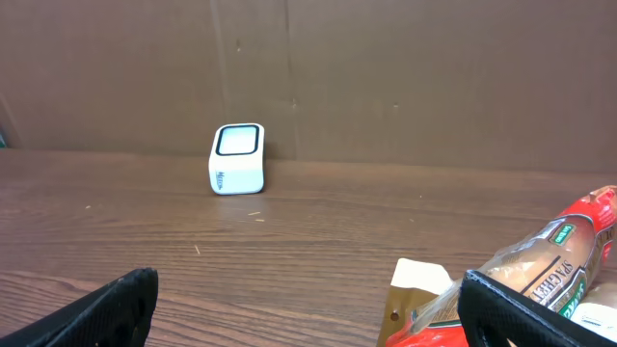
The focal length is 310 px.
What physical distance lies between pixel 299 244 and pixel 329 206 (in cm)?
10.2

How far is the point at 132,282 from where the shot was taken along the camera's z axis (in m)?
0.085

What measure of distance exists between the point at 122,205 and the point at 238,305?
318 millimetres

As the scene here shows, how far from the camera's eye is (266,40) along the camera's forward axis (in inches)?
22.96

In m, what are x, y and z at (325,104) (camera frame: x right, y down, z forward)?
(0.038, -0.132, 0.611)

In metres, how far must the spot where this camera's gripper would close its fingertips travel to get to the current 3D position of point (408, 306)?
0.241

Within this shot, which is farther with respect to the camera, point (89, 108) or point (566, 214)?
point (89, 108)

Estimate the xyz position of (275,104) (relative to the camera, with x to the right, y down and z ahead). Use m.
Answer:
(-0.061, -0.136, 0.632)

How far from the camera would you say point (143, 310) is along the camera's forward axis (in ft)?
0.293

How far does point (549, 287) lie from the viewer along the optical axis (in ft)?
0.738

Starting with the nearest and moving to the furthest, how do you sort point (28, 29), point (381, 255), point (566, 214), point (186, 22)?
1. point (566, 214)
2. point (381, 255)
3. point (186, 22)
4. point (28, 29)

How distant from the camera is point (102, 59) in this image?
0.676 metres

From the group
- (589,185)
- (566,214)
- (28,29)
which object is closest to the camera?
(566,214)

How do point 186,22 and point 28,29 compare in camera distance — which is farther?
point 28,29

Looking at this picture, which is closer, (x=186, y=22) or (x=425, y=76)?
(x=425, y=76)

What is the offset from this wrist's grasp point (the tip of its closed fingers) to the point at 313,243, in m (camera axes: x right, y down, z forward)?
(0.011, 0.059, 0.316)

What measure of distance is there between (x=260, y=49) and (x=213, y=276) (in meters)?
0.423

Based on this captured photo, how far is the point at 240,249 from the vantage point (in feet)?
1.335

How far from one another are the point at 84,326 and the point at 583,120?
27.86 inches

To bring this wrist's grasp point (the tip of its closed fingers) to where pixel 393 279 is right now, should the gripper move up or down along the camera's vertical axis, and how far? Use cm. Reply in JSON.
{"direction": "down", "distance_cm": 7.7}

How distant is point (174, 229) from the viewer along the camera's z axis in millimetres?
452

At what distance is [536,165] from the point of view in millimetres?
575

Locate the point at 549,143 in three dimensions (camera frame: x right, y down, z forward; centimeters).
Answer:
(43.6, -5.2, 55.5)

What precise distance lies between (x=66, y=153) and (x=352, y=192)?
716 mm

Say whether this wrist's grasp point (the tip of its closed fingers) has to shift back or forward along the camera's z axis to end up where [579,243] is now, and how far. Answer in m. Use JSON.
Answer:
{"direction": "forward", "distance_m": 0.160}

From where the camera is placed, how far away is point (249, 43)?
592 mm

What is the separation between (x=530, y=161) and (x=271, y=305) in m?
0.541
